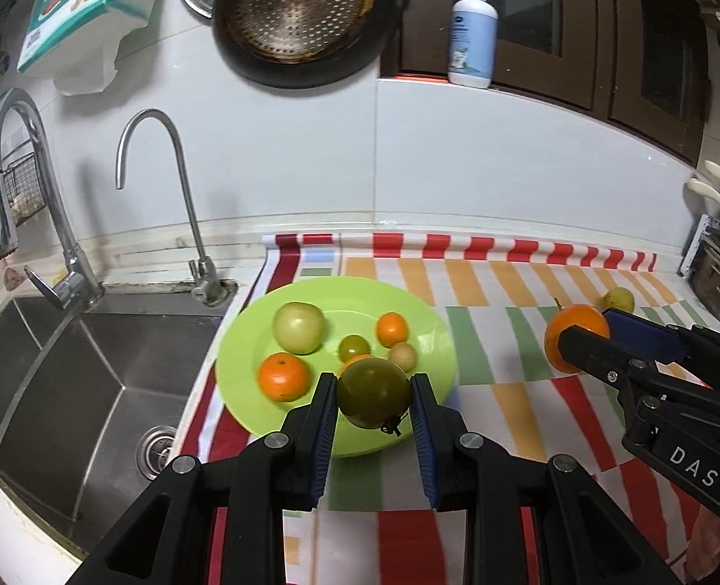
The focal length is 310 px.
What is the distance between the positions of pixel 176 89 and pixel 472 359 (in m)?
0.504

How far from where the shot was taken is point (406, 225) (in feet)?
1.439

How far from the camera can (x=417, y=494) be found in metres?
0.185

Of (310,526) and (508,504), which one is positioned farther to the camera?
(310,526)

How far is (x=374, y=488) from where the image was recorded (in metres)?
0.189

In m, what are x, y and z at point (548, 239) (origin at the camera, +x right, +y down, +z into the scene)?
(0.294, -0.086, 0.422)

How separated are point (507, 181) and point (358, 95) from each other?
0.237 metres

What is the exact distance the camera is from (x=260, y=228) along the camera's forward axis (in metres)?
0.436

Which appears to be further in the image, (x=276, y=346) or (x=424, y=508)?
(x=276, y=346)

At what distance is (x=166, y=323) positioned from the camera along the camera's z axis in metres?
0.381

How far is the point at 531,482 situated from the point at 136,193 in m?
0.570

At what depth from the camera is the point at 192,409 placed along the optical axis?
244mm

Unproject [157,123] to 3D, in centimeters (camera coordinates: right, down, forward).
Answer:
(-29.6, -24.6, 33.4)

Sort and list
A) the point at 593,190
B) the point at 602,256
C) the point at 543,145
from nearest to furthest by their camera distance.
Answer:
the point at 543,145 → the point at 593,190 → the point at 602,256

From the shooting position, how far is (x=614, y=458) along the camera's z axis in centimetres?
17.9

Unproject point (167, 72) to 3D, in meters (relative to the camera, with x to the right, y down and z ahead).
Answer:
(-0.268, -0.305, 0.289)

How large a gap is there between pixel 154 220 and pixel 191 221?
0.172 m

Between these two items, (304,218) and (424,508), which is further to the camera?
(304,218)

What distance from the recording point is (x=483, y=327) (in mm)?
326

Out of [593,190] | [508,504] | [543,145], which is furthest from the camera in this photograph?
[593,190]

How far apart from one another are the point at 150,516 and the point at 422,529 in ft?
0.610

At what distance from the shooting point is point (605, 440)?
196 mm

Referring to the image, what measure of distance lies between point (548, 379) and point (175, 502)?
0.315 meters
